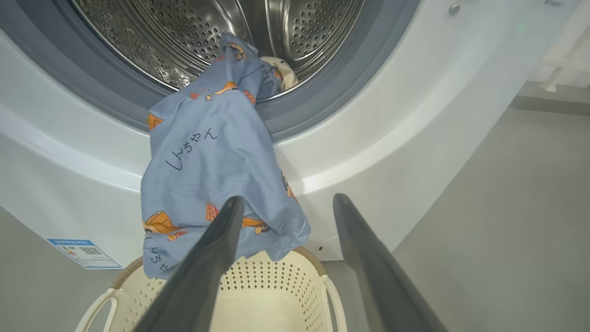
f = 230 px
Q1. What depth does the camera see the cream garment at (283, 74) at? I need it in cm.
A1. 31.5 cm.

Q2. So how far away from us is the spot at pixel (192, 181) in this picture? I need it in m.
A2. 0.204 m.

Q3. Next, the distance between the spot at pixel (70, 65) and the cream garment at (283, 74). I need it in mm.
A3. 223 mm.

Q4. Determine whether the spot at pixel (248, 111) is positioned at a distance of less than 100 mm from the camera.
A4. No.

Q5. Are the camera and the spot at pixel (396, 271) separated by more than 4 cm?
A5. Yes.

